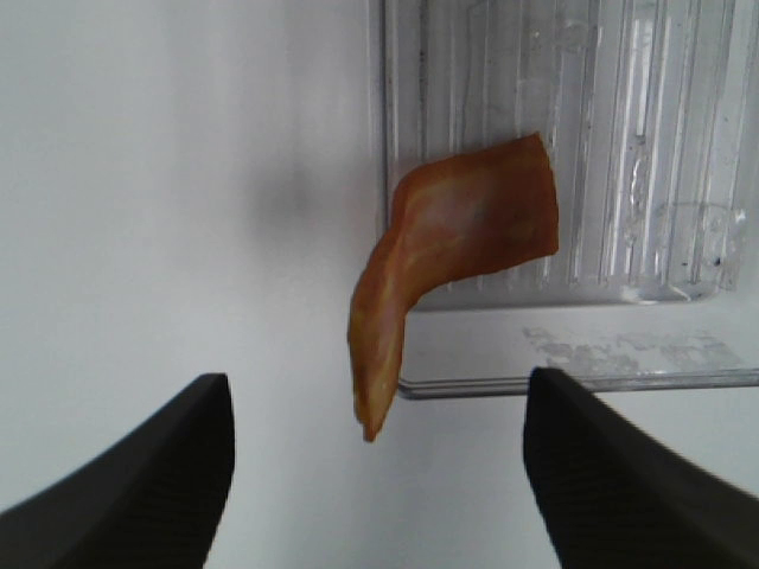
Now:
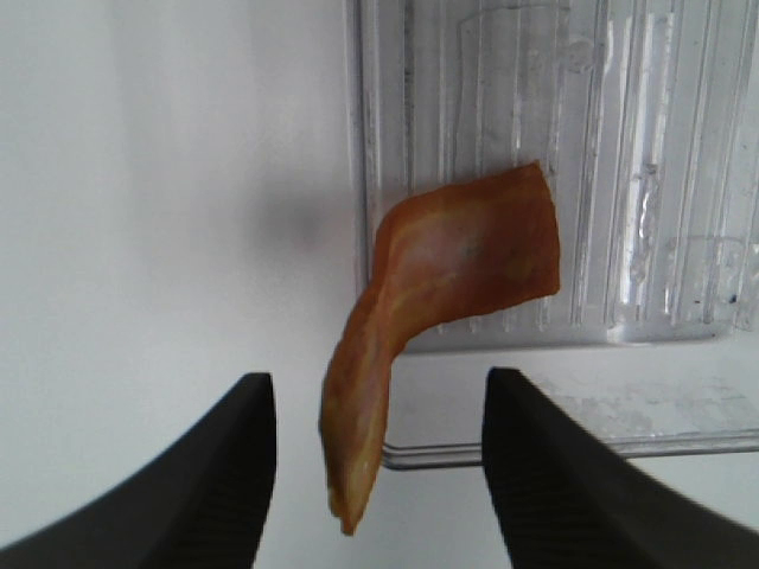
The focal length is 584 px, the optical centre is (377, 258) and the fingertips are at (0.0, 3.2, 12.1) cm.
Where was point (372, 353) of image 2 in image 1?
[391, 289]
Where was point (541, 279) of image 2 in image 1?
[541, 240]
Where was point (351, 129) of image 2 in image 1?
[372, 106]
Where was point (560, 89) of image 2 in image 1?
[558, 68]
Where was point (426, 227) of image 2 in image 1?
[438, 192]
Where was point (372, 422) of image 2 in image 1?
[391, 349]
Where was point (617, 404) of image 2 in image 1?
[608, 350]
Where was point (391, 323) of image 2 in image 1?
[406, 276]
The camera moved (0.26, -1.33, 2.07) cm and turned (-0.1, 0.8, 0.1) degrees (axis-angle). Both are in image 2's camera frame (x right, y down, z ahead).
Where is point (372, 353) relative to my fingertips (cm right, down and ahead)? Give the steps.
Match in image 1: (391, 289)
Lens distortion: small
Without the rotation = (391, 289) rotated by (0.1, -0.8, -0.1) degrees = (383, 288)
Disparity in y = 288 - 353 = -65 px
Pixels from centre = 288 - 258 = 30 px
Depth = (focal length * move down - pixels from centre * move ahead) / disparity = (584 * (-1.33) - 30 * 2.07) / (-65) = (-776.72 - 62.1) / (-65) = -838.82 / (-65) = 12.9 cm
Right of the camera = (x - centre x) * depth / focal length = (372 - 377) * 12.9 / 584 = -0.1 cm
Down from the camera = (y - centre y) * depth / focal length = (353 - 258) * 12.9 / 584 = 2.1 cm
From the fingertips = (right, down, depth) - fingertips = (-0.1, 2.1, 12.9) - (0.0, 3.2, 12.1) = (-0.1, -1.1, 0.8) cm
Between the fingers? maybe
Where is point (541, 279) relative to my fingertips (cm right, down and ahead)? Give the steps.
Match in image 1: (541, 240)
Lens distortion: small
Without the rotation = (541, 240) rotated by (0.1, -0.8, -0.1) degrees = (532, 239)
Disparity in y = 239 - 279 = -40 px
Pixels from centre = 239 - 258 = -19 px
Depth = (focal length * move down - pixels from centre * move ahead) / disparity = (584 * (-1.33) - (-19) * 2.07) / (-40) = (-776.72 - (-39.33)) / (-40) = -737.39 / (-40) = 18.4 cm
Right of the camera = (x - centre x) * depth / focal length = (541 - 377) * 18.4 / 584 = 5.2 cm
Down from the camera = (y - centre y) * depth / focal length = (279 - 258) * 18.4 / 584 = 0.7 cm
From the fingertips = (right, down, depth) - fingertips = (5.2, 0.7, 18.4) - (0.0, 3.2, 12.1) = (5.2, -2.5, 6.3) cm
Between the fingers? no
